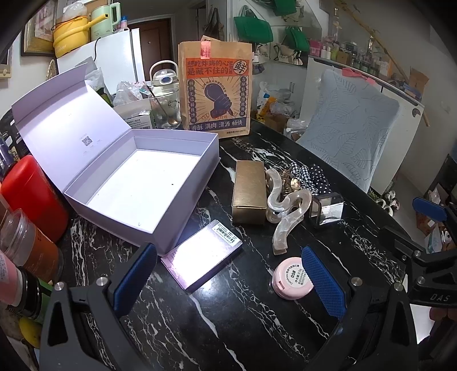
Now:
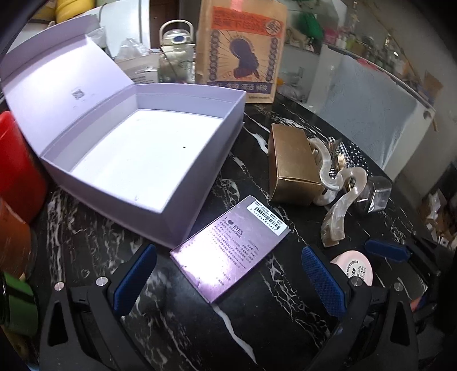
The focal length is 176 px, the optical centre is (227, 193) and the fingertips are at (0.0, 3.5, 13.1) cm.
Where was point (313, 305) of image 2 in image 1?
[263, 297]
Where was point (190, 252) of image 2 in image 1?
[173, 258]
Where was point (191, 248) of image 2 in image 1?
[174, 256]
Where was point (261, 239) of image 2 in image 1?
[219, 250]
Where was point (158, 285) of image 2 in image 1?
[154, 281]
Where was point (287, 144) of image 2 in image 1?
[245, 178]
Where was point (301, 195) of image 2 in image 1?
[255, 217]
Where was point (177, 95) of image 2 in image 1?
[165, 138]
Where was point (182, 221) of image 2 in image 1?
[168, 238]
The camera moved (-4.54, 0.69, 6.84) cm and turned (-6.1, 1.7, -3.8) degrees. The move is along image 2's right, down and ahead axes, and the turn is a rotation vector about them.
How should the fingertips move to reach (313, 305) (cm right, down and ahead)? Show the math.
Same point in image 1: (263, 297)
Lens distortion: too large to triangulate
Estimated depth ≈ 11.3 cm
Right of the camera ≈ 7.2 cm
Down from the camera ≈ 9.5 cm
Offset = (right, down, depth) - fingertips = (7.2, 9.5, 11.3) - (0.0, 3.5, 13.1) = (7.2, 6.0, -1.8) cm
Between the fingers? no
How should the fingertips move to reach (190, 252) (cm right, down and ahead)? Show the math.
Same point in image 1: (173, 258)
Lens distortion: too large to triangulate
Estimated depth ≈ 12.4 cm
Right of the camera ≈ -2.8 cm
Down from the camera ≈ 4.5 cm
Offset = (right, down, depth) - fingertips = (-2.8, 4.5, 12.4) - (0.0, 3.5, 13.1) = (-2.8, 1.0, -0.7) cm
Between the fingers? maybe
